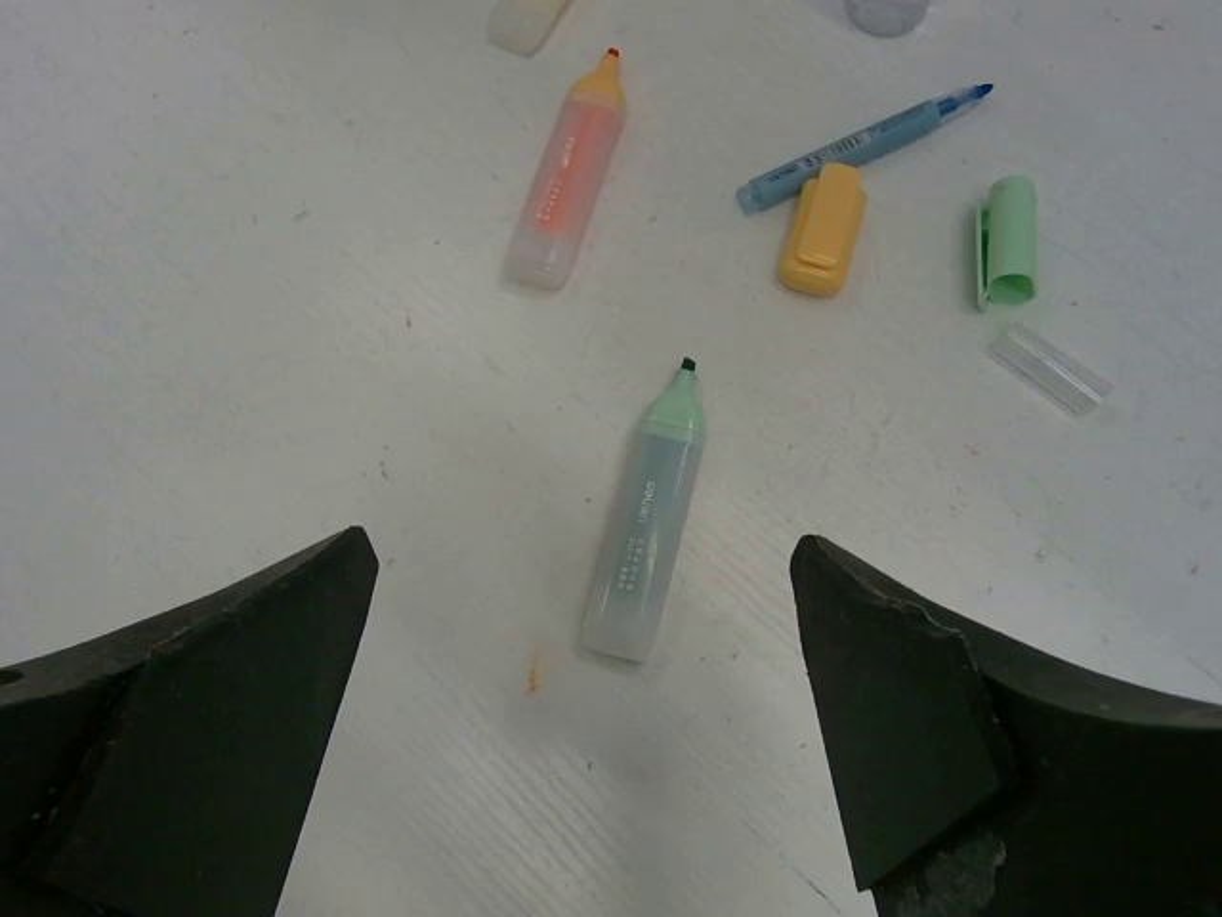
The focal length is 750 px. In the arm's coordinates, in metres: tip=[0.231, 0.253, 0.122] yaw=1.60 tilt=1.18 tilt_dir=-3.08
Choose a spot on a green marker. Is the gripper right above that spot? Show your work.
Green marker: pixel (638, 558)
Spot straight below the gripper: (613, 606)
Offset right in the image ≈ 0.007 m
Offset up in the image ≈ 0.015 m
Image right, in the arm's axes = (cos(yaw), sin(yaw)) = (cos(1.60), sin(1.60)) = (-0.029, 1.000)
Image up, in the arm's axes = (-sin(yaw), cos(yaw)) = (-1.000, -0.029)
Move = offset right * image right + offset up * image up = 0.007 * (-0.029, 1.000) + 0.015 * (-1.000, -0.029) = (-0.015, 0.007) m
New position = tip + move = (0.231, 0.253) + (-0.015, 0.007) = (0.216, 0.260) m
Distance to move = sqrt((-0.015)^2 + 0.007^2) = 0.017 m
Lined up (within 0.02 m)? 0.017 < 0.02, so yes
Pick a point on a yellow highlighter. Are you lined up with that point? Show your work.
Yellow highlighter: pixel (816, 258)
Spot straight below the gripper: (613, 606)
Offset right in the image ≈ 0.069 m
Offset up in the image ≈ 0.117 m
Image right, in the arm's axes = (cos(yaw), sin(yaw)) = (cos(1.60), sin(1.60)) = (-0.029, 1.000)
Image up, in the arm's axes = (-sin(yaw), cos(yaw)) = (-1.000, -0.029)
Move = offset right * image right + offset up * image up = 0.069 * (-0.029, 1.000) + 0.117 * (-1.000, -0.029) = (-0.119, 0.066) m
New position = tip + move = (0.231, 0.253) + (-0.119, 0.066) = (0.112, 0.319) m
Distance to move = sqrt((-0.119)^2 + 0.066^2) = 0.136 m
Lined up (within 0.02 m)? 0.136 >= 0.02, so no
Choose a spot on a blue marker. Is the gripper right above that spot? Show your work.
Blue marker: pixel (923, 119)
Spot straight below the gripper: (613, 606)
Offset right in the image ≈ 0.114 m
Offset up in the image ≈ 0.179 m
Image right, in the arm's axes = (cos(yaw), sin(yaw)) = (cos(1.60), sin(1.60)) = (-0.029, 1.000)
Image up, in the arm's axes = (-sin(yaw), cos(yaw)) = (-1.000, -0.029)
Move = offset right * image right + offset up * image up = 0.114 * (-0.029, 1.000) + 0.179 * (-1.000, -0.029) = (-0.182, 0.109) m
New position = tip + move = (0.231, 0.253) + (-0.182, 0.109) = (0.049, 0.362) m
Distance to move = sqrt((-0.182)^2 + 0.109^2) = 0.212 m
Lined up (within 0.02 m)? 0.212 >= 0.02, so no
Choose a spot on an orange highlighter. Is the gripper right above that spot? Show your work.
Orange highlighter: pixel (569, 172)
Spot straight below the gripper: (613, 606)
Offset right in the image ≈ -0.017 m
Offset up in the image ≈ 0.157 m
Image right, in the arm's axes = (cos(yaw), sin(yaw)) = (cos(1.60), sin(1.60)) = (-0.029, 1.000)
Image up, in the arm's axes = (-sin(yaw), cos(yaw)) = (-1.000, -0.029)
Move = offset right * image right + offset up * image up = -0.017 * (-0.029, 1.000) + 0.157 * (-1.000, -0.029) = (-0.157, -0.022) m
New position = tip + move = (0.231, 0.253) + (-0.157, -0.022) = (0.074, 0.231) m
Distance to move = sqrt((-0.157)^2 + (-0.022)^2) = 0.159 m
Lined up (within 0.02 m)? 0.159 >= 0.02, so no
